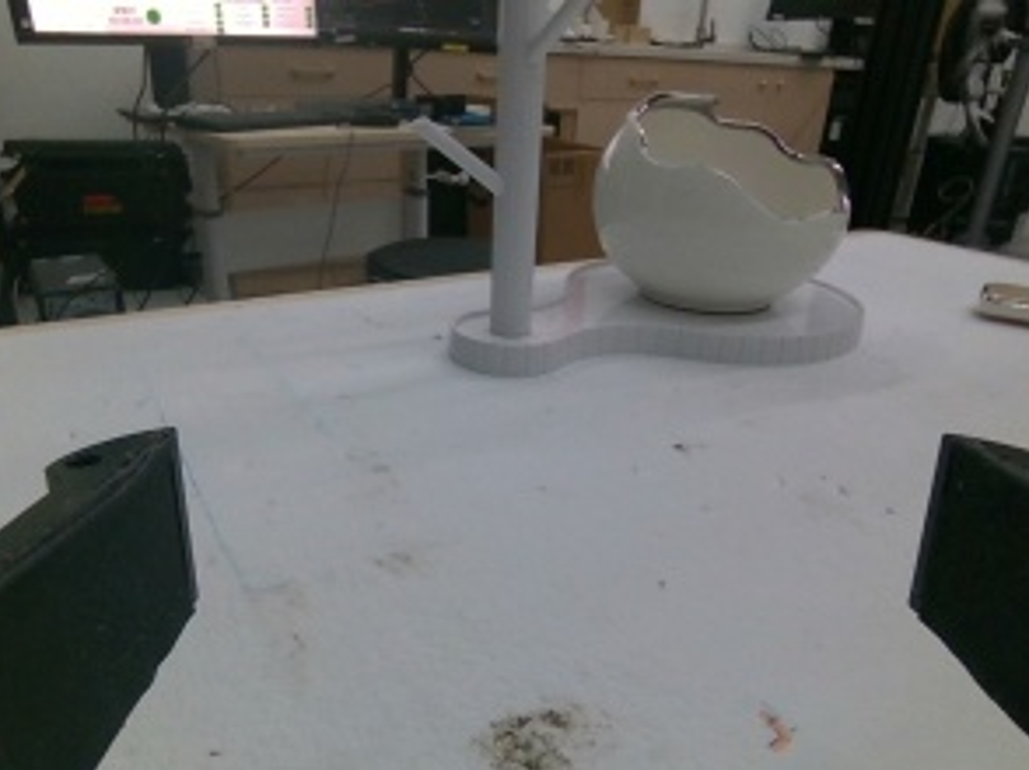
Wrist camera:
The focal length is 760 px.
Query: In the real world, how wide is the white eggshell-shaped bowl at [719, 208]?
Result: 0.122m
